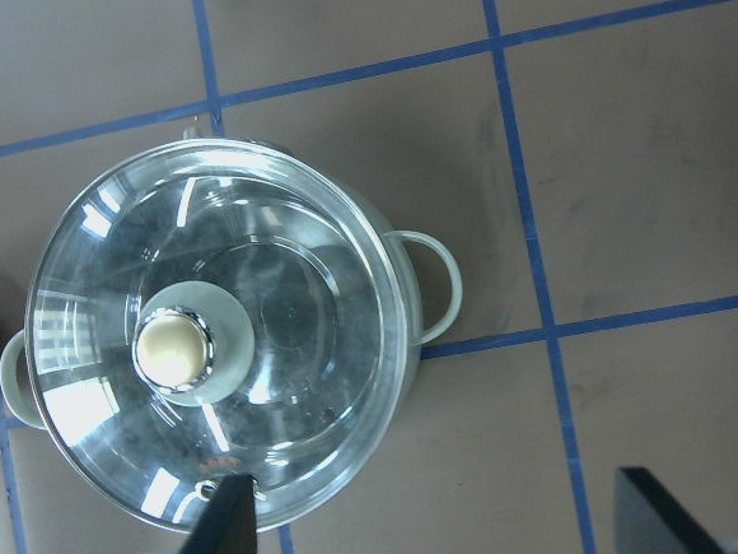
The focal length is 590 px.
Prompt: Tell me the distance from the camera to the point at [362, 49].
Response: Around 18.9 in

Prompt: Where along the depth axis is the point at [697, 127], counting from the camera?
Response: Around 17.5 in

Prompt: does the point at [580, 320] sit further than 30 in away from the lens
Response: No

